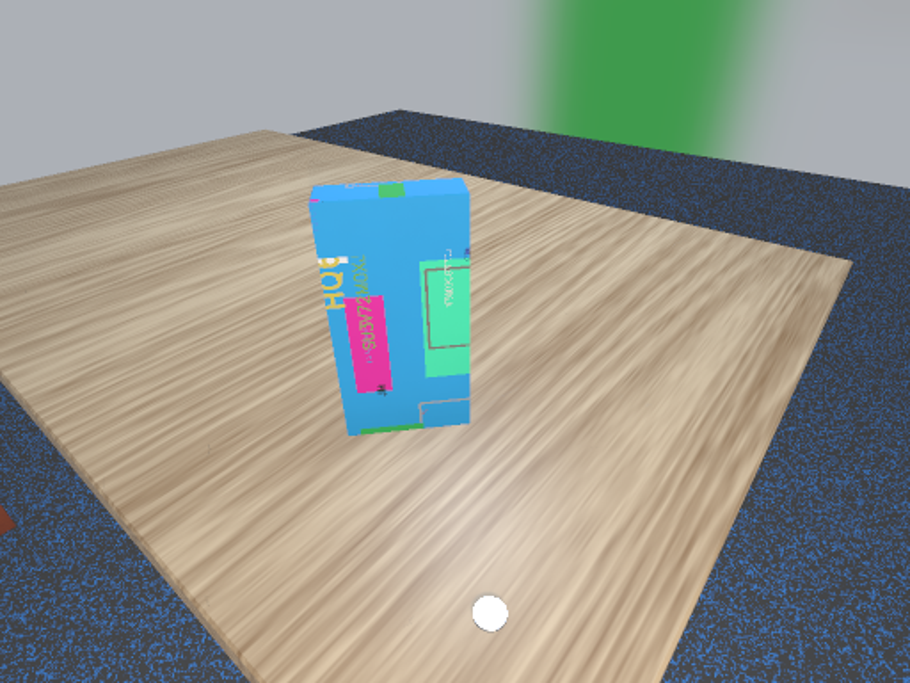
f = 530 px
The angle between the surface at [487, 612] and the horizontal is 0°.
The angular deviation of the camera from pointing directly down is 56°.
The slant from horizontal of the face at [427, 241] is 90°.
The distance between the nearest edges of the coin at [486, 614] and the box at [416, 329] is 0.138 m.
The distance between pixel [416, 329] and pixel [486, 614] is 0.172 m.
